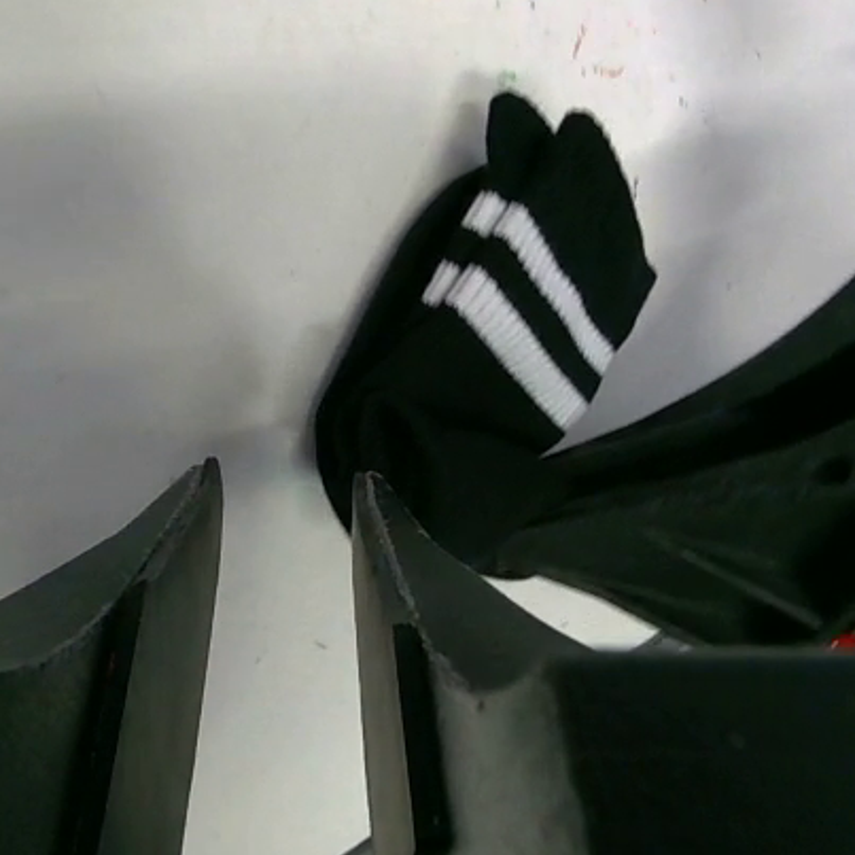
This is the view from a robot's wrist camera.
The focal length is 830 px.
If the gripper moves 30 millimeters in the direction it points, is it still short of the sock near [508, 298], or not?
Yes.
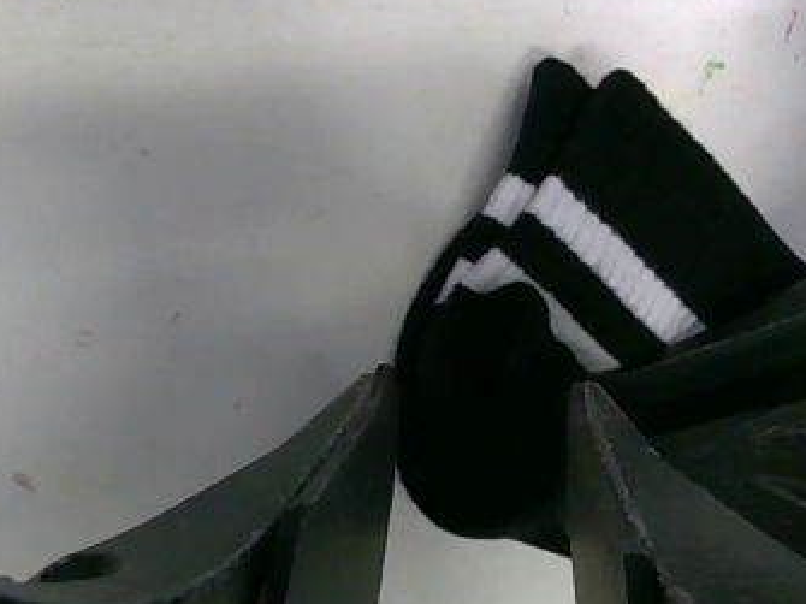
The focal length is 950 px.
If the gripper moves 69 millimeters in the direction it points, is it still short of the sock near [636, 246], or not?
No.
